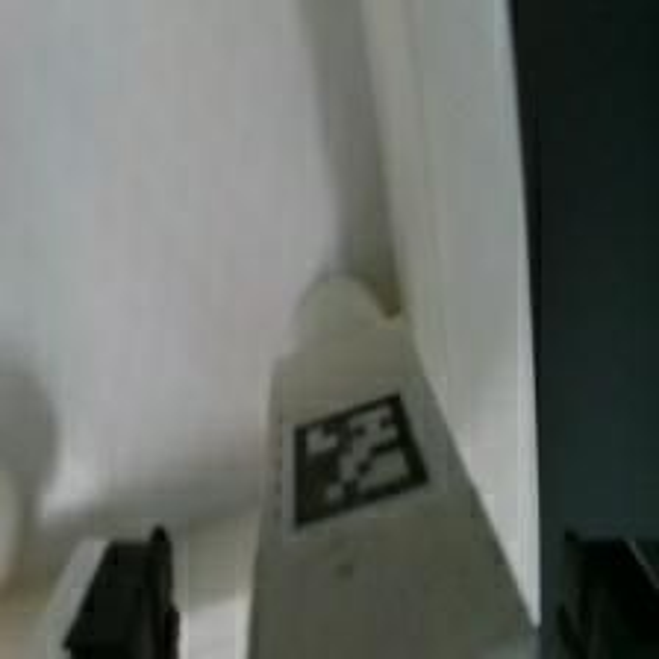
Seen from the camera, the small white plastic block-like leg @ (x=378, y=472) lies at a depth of 7.5 cm.
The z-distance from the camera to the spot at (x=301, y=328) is 12.8 cm.
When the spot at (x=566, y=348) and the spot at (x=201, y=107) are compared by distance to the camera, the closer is the spot at (x=201, y=107).
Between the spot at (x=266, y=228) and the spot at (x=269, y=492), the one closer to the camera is the spot at (x=269, y=492).
